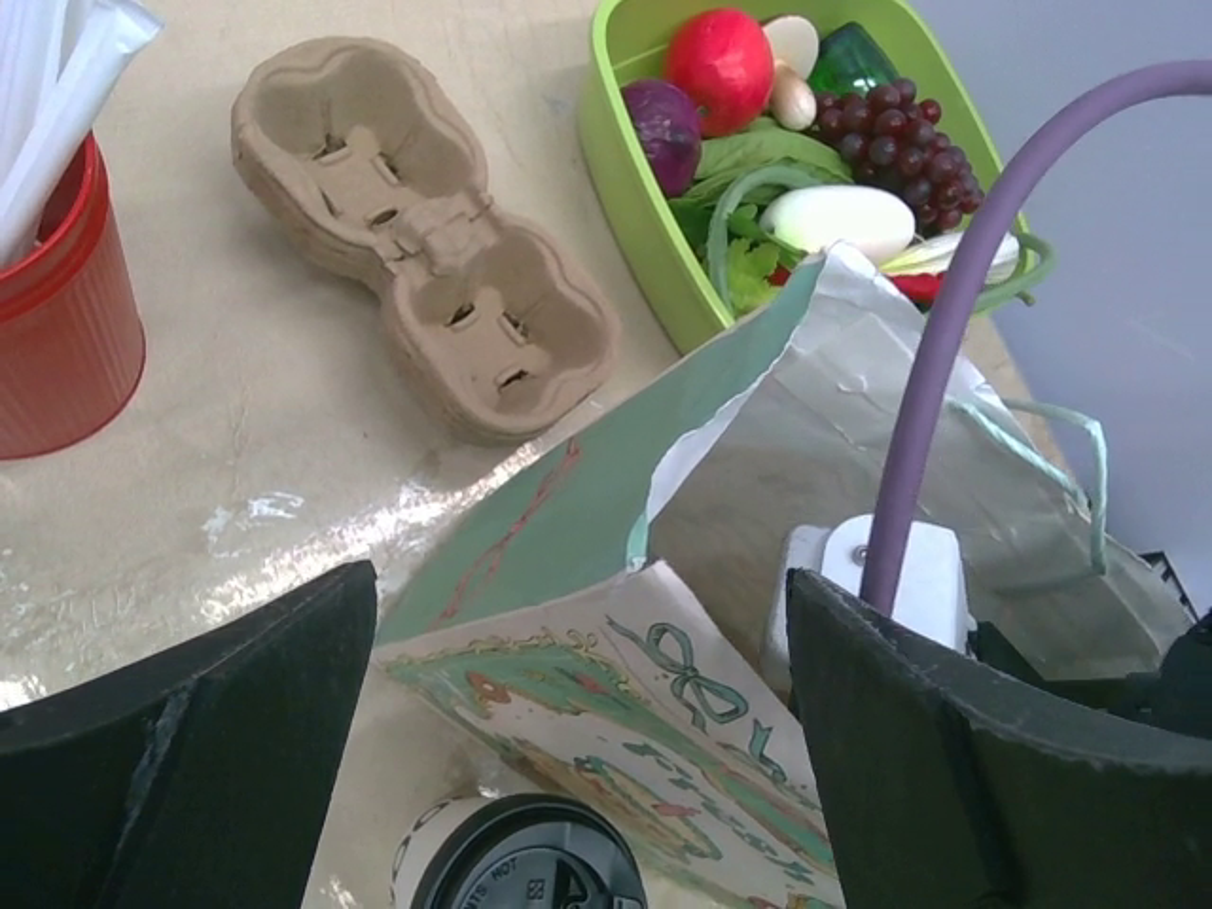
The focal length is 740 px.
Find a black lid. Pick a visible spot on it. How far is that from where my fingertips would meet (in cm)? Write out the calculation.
Where the fingertips would meet: pixel (577, 582), depth ~ 14.8 cm
Black lid: pixel (527, 851), depth ~ 26.1 cm
Ahead = object depth - fingertip depth = 26.1 - 14.8 = 11.3 cm
Right of the fingertips ~ -2.4 cm
Down from the fingertips ~ 11.4 cm
Distance = sqrt(ahead**2 + right**2 + down**2) = sqrt(11.3**2 + (-2.4)**2 + 11.4**2) = 16.2 cm
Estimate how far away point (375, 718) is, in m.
0.357
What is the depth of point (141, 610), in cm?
32.4
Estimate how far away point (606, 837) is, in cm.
27.1
